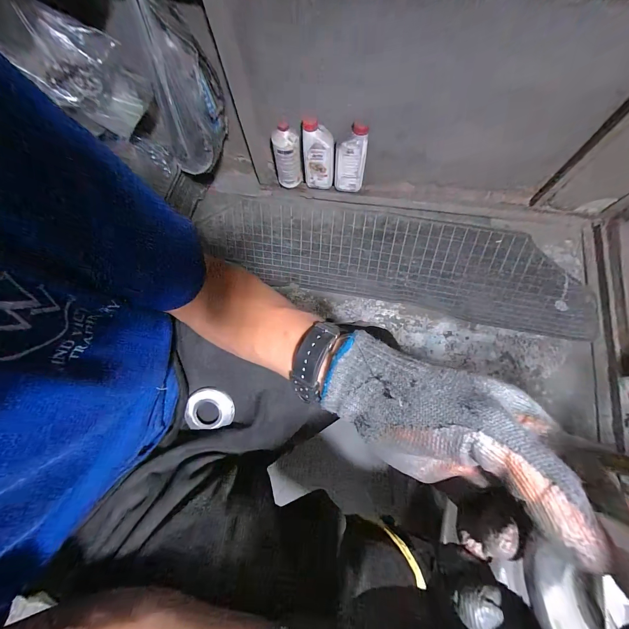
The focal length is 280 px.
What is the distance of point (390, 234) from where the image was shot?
1.011m

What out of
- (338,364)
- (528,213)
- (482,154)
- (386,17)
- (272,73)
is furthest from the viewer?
(528,213)

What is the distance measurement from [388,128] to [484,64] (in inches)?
11.16

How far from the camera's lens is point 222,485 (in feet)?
1.058

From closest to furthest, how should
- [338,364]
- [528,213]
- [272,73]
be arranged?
[338,364] → [272,73] → [528,213]

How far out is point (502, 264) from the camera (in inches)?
37.80

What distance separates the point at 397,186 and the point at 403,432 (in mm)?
1072

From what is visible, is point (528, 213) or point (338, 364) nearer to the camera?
point (338, 364)

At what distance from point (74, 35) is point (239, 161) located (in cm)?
51.3

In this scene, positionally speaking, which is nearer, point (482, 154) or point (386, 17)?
point (386, 17)

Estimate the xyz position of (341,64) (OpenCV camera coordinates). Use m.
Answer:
(0.072, -0.669, 0.751)

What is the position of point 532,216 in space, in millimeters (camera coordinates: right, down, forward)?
(766, -344, 989)

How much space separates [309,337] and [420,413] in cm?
9.9

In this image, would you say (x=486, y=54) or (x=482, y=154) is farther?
(x=482, y=154)

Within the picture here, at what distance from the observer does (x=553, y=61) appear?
0.635m

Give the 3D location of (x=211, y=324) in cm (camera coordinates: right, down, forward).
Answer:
(-11.0, 1.1, 29.9)

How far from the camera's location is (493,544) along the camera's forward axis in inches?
5.68

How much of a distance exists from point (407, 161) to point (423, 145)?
0.229 ft

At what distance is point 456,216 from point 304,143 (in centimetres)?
59.1

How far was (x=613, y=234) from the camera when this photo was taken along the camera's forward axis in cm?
96.2

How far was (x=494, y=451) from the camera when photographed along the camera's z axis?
13.5 centimetres

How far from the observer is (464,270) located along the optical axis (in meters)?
0.969

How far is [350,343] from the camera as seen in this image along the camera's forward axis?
0.201 metres
